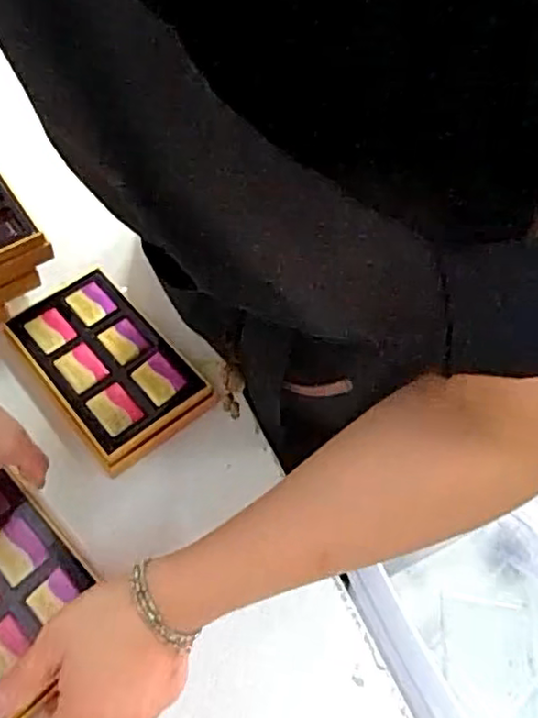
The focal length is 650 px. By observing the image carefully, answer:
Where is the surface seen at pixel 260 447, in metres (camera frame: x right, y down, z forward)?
(-0.013, 0.072, 0.532)

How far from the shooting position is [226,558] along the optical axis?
0.35m

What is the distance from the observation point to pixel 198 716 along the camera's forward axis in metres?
0.42

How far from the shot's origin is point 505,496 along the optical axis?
30.6cm

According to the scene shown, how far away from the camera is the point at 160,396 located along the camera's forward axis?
1.698ft

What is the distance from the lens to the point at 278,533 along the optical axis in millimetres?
351

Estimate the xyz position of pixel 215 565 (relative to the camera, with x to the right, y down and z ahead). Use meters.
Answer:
(-0.033, 0.112, 0.353)

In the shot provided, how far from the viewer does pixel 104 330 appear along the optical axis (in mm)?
542

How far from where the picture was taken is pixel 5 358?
54.4cm

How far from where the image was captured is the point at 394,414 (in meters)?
0.34

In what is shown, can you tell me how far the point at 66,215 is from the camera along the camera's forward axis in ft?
1.95

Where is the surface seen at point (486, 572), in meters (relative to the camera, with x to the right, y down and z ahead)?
(0.280, 0.289, 0.930)
